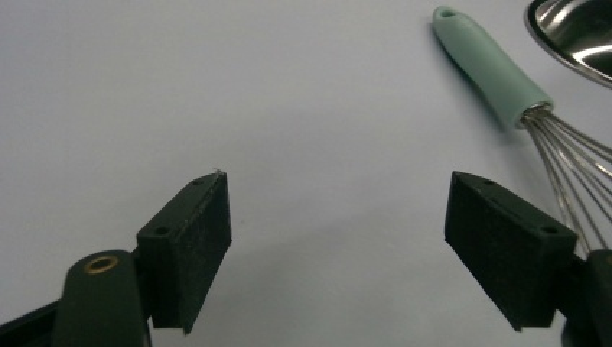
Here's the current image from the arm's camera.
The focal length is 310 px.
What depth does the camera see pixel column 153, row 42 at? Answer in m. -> about 0.21 m
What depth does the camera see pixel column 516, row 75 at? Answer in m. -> about 0.18 m
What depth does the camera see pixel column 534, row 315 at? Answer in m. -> about 0.07 m
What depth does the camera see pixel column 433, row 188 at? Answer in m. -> about 0.16 m
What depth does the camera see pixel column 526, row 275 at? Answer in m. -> about 0.07 m
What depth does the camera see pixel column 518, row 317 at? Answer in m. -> about 0.07 m
